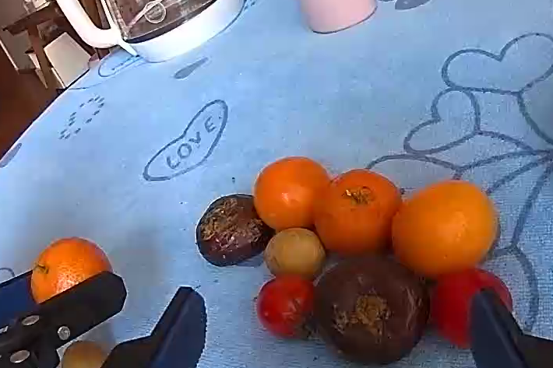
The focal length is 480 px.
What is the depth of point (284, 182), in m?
0.222
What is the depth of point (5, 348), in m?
0.121
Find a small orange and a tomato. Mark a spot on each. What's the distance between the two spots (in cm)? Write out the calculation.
Small orange: pixel (444, 227), depth ≈ 17.2 cm
Tomato: pixel (452, 294), depth ≈ 16.0 cm
Gap in the image plane ≈ 2.2 cm
Depth gap = 17.2 - 16.0 = 1.2 cm
Total distance = √(gap in the image plane² + depth gap²) = √(2.2² + 1.2²) = 2.5 cm
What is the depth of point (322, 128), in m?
0.296
